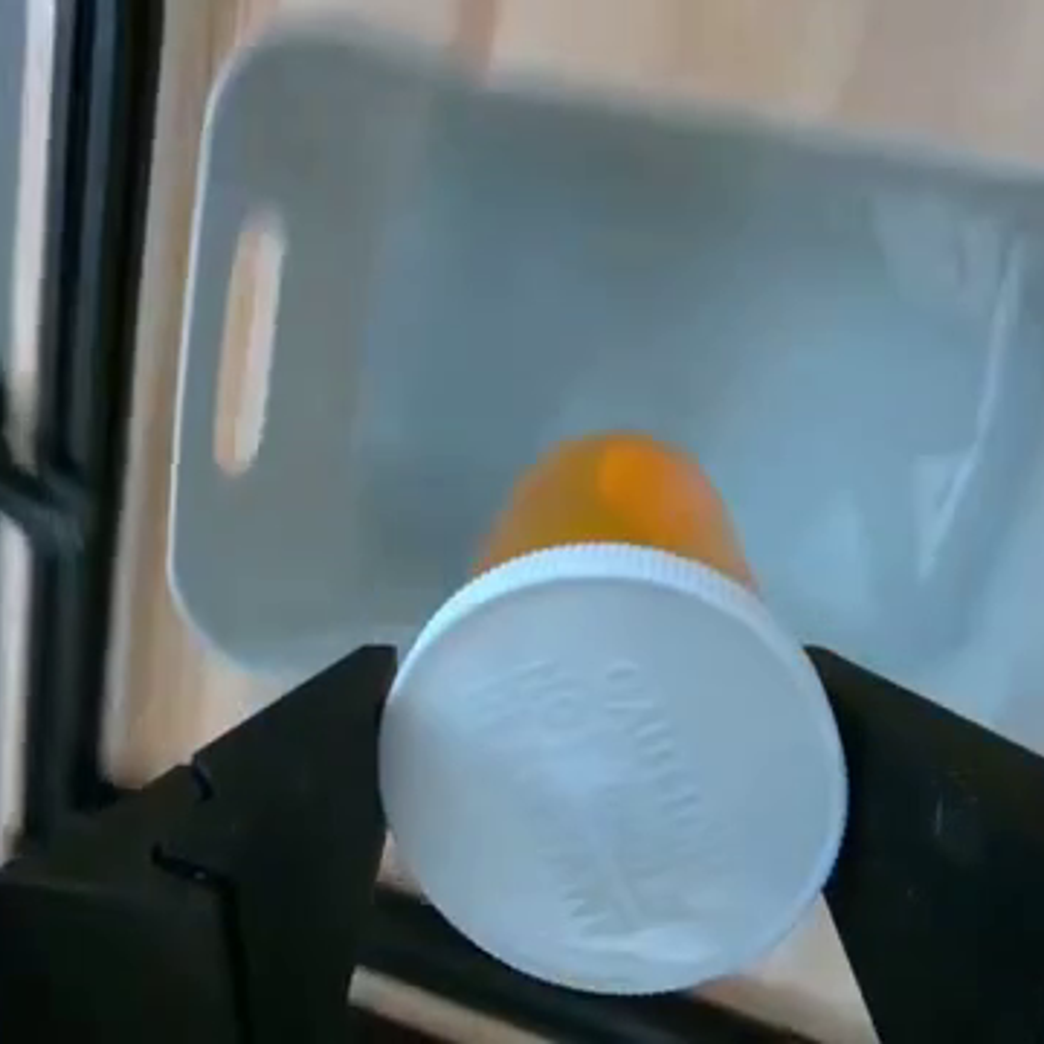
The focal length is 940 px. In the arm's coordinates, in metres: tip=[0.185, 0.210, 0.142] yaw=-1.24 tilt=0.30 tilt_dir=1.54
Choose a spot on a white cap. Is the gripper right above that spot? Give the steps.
White cap: pixel (607, 769)
Going straight down, the gripper lands at: (606, 693)
Error right in the picture ≈ 0.004 m
Error up in the picture ≈ 0.002 m
Picture right, in the arm's axes = (cos(yaw), sin(yaw)) = (cos(-1.24), sin(-1.24)) = (0.325, -0.946)
Picture up, in the arm's axes = (-sin(yaw), cos(yaw)) = (0.946, 0.325)
Move = error right × picture right + error up × picture up = 0.004 × (0.325, -0.946) + 0.002 × (0.946, 0.325) = (0.003, -0.003) m
Target = tip + move = (0.185, 0.210) + (0.003, -0.003) = (0.188, 0.207) m
Distance to move = √(0.003² + (-0.003)²) = 0.004 m
Lined up (within 0.02 m)? 0.004 < 0.02, so yes
